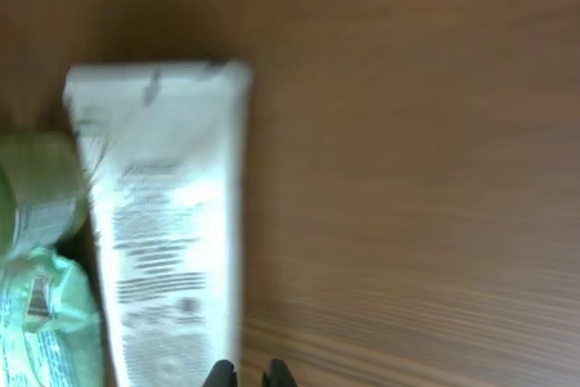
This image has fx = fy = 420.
If the packet at (157, 113) were knocked directly away from the teal pouch, would it slide toward the right or left edge of the picture? Format: JSON
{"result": "right"}
If you trim the photo inward from its right edge, which gets cut off first, the teal pouch or the packet at (157, 113)? Format: JSON
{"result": "the packet"}
If the picture were flipped upside down, would the packet at (157, 113) be below the teal pouch? Format: JSON
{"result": "yes"}
Turn the image a quarter turn anticlockwise: which of the packet at (157, 113) or the teal pouch is then nearer the right-hand edge? Format: JSON
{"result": "the teal pouch"}
